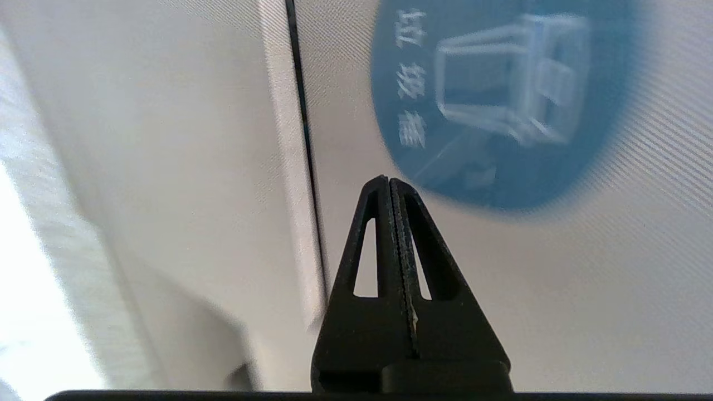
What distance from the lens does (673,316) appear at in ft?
0.354

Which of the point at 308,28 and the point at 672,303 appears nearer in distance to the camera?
the point at 672,303

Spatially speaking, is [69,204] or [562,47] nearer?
[562,47]

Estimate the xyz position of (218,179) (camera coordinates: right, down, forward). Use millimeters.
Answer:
(-95, -17, 252)

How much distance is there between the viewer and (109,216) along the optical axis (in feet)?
1.530

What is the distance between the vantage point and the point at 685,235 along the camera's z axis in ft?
0.321

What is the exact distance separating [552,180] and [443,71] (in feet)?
0.169

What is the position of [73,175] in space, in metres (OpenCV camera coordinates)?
(-0.398, -0.040, 0.511)

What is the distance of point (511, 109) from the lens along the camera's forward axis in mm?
116

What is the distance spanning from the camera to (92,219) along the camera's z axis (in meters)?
0.540

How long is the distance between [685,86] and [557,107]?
0.028 meters

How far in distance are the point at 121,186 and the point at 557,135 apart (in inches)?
16.52

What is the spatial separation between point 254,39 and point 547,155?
0.143 m

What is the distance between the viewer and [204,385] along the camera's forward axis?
0.806 m

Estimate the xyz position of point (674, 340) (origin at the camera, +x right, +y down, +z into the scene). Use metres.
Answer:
(0.097, 0.042, 0.110)

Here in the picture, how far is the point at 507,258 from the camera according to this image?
0.459 feet

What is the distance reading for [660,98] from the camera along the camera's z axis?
0.295 ft

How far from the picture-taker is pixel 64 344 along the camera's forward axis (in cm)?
61.3

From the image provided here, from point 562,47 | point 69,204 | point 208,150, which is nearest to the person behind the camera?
point 562,47

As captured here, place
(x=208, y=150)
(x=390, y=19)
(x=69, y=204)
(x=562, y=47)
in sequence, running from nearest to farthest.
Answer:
(x=562, y=47) → (x=390, y=19) → (x=208, y=150) → (x=69, y=204)

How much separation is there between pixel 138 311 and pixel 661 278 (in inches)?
30.52

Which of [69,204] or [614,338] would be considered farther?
[69,204]

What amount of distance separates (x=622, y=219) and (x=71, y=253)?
0.737 meters
